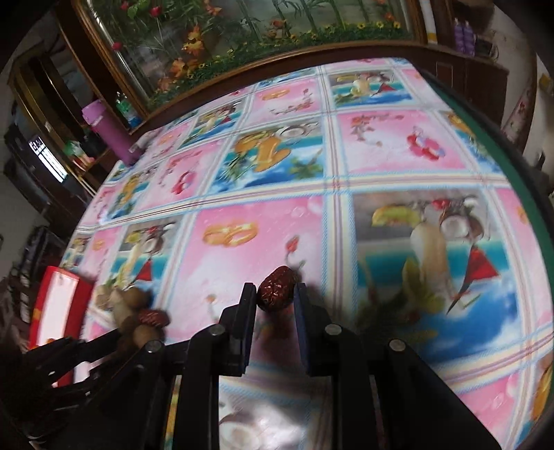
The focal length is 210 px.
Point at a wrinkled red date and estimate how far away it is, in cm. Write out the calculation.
Location: (276, 289)
Opposite edges: (260, 308), (295, 273)
Size in pixels = √((295 - 260)² + (308 - 273)²) = 49 px
Actual size ≈ 2.9 cm
Distance = focal length · actual size / size in pixels = 210 · 2.9 / 49 = 12.4 cm
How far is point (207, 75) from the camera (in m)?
0.94
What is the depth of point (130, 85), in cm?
90.7
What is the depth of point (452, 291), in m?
0.09
